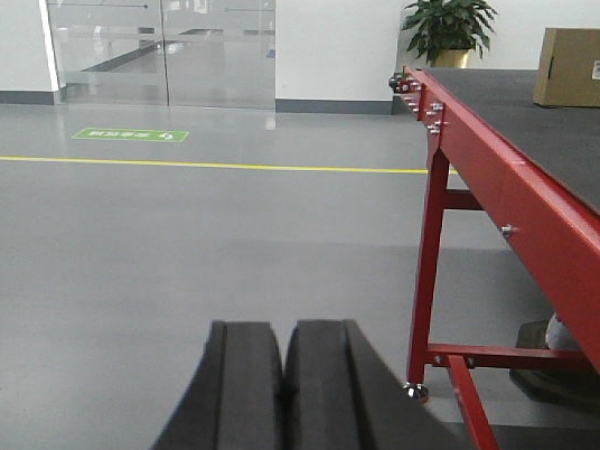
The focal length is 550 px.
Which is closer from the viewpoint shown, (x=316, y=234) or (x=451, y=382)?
(x=451, y=382)

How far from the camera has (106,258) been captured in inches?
81.61

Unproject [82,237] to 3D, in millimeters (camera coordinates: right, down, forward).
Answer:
(-872, 51, 2215)

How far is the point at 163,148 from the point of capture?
340.6 cm

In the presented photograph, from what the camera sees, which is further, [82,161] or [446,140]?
[82,161]

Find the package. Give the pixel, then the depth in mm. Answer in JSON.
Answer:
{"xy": [584, 67], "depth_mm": 1193}

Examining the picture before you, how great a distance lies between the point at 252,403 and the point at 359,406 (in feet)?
0.059

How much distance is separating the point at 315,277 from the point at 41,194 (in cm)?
147.8

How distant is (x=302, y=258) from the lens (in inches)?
83.15

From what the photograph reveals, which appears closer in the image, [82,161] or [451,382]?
[451,382]

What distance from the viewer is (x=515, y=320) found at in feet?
5.873

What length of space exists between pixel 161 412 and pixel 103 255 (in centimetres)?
88.5

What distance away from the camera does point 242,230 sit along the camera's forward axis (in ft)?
7.620

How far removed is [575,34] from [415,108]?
0.420 m

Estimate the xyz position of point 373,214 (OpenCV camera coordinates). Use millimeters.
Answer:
(330, -49, 2528)

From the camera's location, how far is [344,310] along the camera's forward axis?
5.906ft

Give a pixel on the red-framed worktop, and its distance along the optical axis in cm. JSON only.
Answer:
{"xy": [506, 108], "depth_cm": 120.0}

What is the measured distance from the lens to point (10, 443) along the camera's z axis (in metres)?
1.266

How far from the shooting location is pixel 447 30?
13.124 feet
